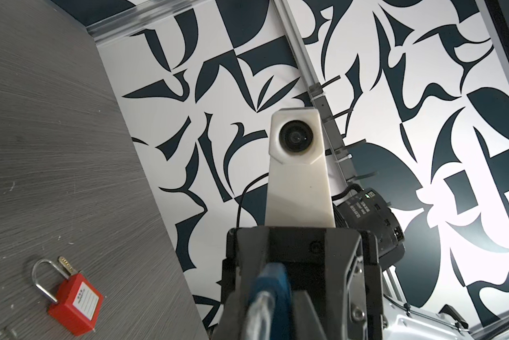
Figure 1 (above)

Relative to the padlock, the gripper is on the right.
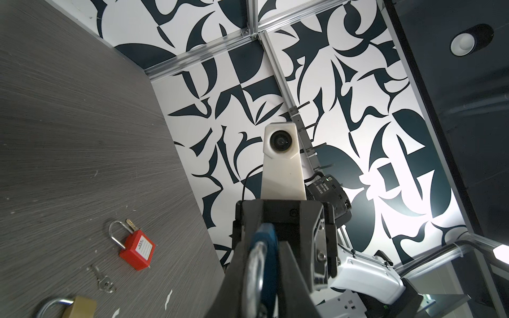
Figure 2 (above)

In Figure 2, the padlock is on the left.
